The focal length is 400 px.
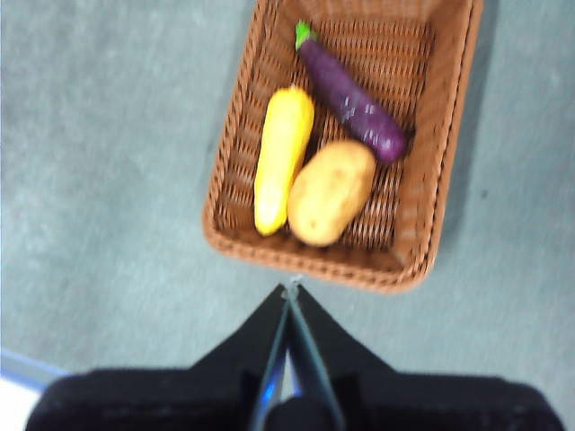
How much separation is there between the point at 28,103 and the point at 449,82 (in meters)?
0.469

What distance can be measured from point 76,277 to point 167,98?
0.213 metres

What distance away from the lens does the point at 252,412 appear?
0.069 m

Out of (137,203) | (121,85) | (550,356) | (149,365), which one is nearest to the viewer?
(550,356)

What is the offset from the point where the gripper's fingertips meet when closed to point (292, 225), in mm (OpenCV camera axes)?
(-2, -16, 209)

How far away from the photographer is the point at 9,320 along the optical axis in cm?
43.1

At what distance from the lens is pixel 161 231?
1.366ft

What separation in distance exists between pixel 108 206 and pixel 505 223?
39.0cm

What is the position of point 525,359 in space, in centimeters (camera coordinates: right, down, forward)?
(18.8, 11.9, 33.1)

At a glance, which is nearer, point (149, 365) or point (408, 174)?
point (408, 174)

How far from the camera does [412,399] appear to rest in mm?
54

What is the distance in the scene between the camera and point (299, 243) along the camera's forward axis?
35.3cm

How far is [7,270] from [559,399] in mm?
545

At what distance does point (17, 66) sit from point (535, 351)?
63.5 centimetres

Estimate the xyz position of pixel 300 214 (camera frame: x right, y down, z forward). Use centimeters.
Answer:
(0.5, 0.0, 32.9)

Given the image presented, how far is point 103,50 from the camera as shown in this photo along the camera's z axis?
1.562ft

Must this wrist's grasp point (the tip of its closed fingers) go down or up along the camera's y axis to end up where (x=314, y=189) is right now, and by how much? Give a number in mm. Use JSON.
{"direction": "up", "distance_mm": 46}

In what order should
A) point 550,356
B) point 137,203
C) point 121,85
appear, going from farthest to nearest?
point 121,85 → point 137,203 → point 550,356

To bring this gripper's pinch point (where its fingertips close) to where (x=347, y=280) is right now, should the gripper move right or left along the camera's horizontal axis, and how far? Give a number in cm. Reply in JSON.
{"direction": "right", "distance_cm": 4.0}

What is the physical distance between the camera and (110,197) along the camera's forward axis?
0.436 metres

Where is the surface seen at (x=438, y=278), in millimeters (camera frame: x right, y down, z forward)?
(126, 57, 356)

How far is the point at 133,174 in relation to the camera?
1.429 feet

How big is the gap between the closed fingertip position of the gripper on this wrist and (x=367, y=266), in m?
0.195

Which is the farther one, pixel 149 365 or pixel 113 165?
pixel 113 165

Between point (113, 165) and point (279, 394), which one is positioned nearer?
point (279, 394)

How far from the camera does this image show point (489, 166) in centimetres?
36.5

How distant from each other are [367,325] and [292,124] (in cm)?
19.0
